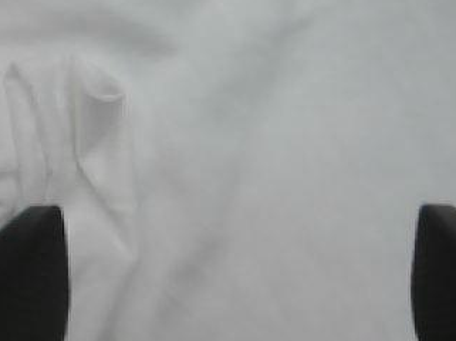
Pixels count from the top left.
What is the fingertip distance to the cloth at (235, 13), in inches? No need to be exact. Digits only.
6
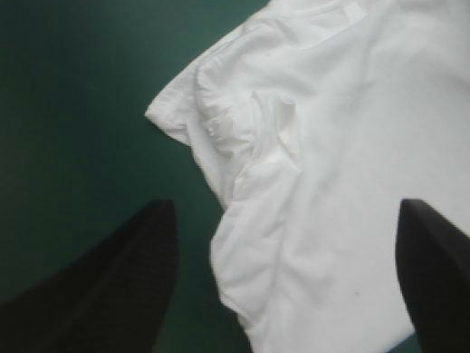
What is the fingertip distance to the cloth at (377, 87), in inches? No need to be exact. Digits only.
11
